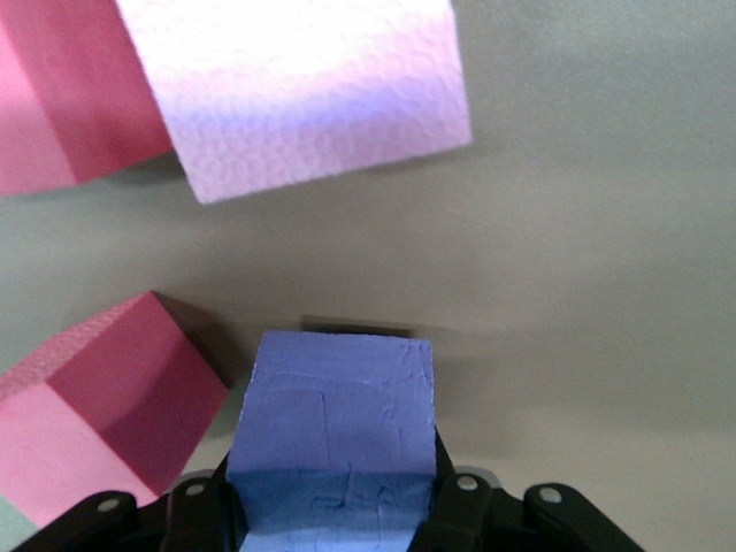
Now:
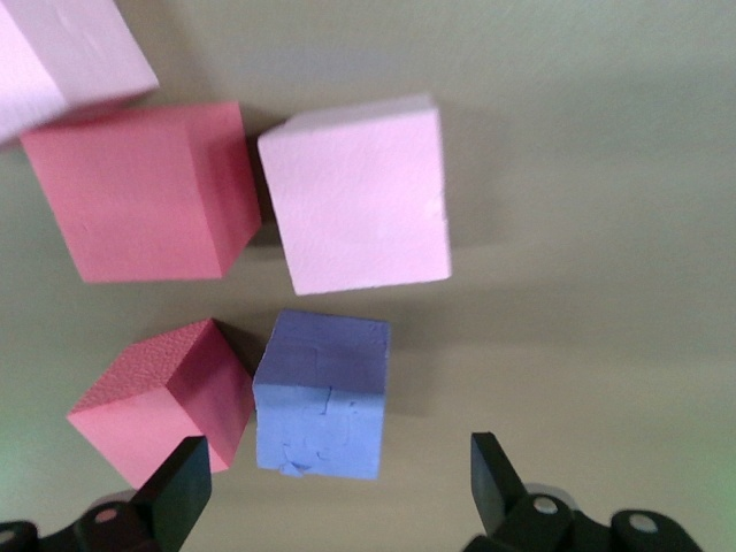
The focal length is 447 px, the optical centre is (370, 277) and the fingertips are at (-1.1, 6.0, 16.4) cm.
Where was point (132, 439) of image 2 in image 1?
[22, 461]
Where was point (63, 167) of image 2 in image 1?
out of view
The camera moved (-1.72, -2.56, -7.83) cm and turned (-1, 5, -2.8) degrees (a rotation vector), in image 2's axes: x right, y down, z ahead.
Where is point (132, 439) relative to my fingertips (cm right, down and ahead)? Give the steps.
In image 1: (22, 461)
Lens distortion: small
Corrected for the turn = (22, 461) rotated by (1, -5, 2.8) degrees = (-52, 446)
Shift in x = -52 - 132 = -184 px
Pixels from centre = -52 - 370 = -422 px
Depth = (focal length * move right - pixels from centre * move ahead) / shift = (447 * (-1.72) - (-422) * (-7.83)) / (-184) = (-768.84 - 3304.26) / (-184) = -4073.1 / (-184) = 22.1 cm
Right of the camera ~ -11.9 cm
Down from the camera ~ 8.1 cm
Offset = (right, down, depth) - fingertips = (-11.9, 8.1, 22.1) - (-1.1, 6.0, 16.4) = (-10.8, 2.1, 5.7) cm
Would closing now pinch that exact spot? no
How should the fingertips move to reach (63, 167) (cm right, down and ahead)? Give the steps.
In image 1: out of view, so can't triangulate
Depth ~ 15.3 cm
Right of the camera ~ -10.7 cm
Down from the camera ~ -3.8 cm
Offset = (right, down, depth) - fingertips = (-10.7, -3.8, 15.3) - (-1.1, 6.0, 16.4) = (-9.6, -9.8, -1.1) cm
Would closing now pinch that exact spot? no
